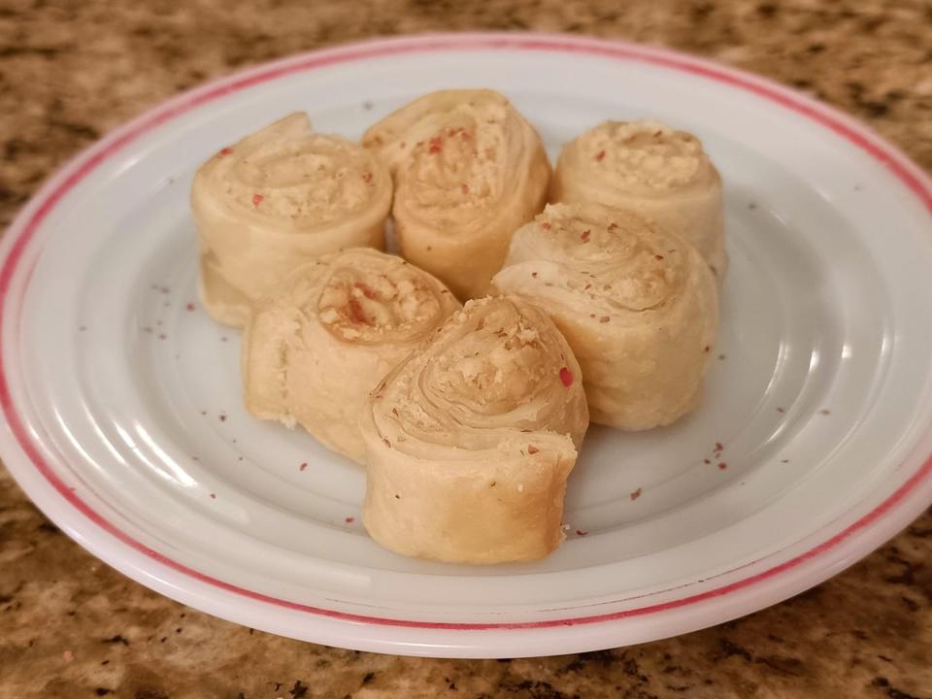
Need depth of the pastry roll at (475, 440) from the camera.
~314 millimetres

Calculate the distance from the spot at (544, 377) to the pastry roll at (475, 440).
~22 millimetres

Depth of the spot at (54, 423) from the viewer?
~343 millimetres

